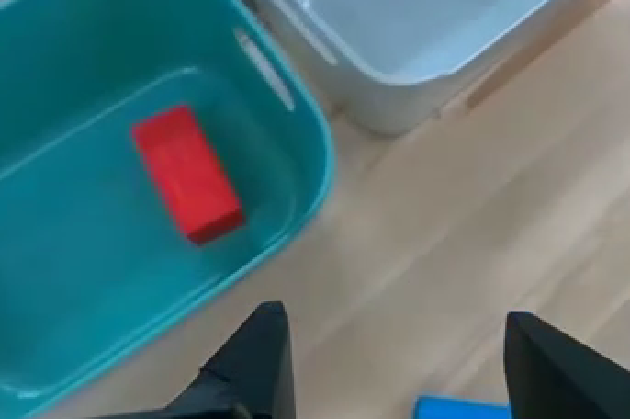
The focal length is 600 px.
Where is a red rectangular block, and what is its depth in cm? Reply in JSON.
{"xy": [182, 166], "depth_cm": 28.1}
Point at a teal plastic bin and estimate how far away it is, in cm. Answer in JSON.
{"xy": [4, 261], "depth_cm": 29.2}
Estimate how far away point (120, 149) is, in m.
0.308
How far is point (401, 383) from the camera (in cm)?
29.9
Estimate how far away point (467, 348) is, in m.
0.305
